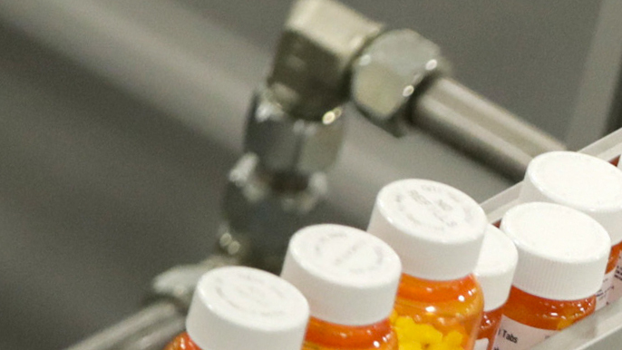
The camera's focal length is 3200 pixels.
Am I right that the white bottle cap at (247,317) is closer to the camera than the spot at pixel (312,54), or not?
Yep
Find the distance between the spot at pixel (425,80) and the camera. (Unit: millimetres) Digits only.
1182
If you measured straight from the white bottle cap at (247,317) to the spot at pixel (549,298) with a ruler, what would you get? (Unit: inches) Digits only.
4.0
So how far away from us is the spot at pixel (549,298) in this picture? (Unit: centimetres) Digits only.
94.3
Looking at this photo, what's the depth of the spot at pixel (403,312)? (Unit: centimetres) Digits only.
92.9
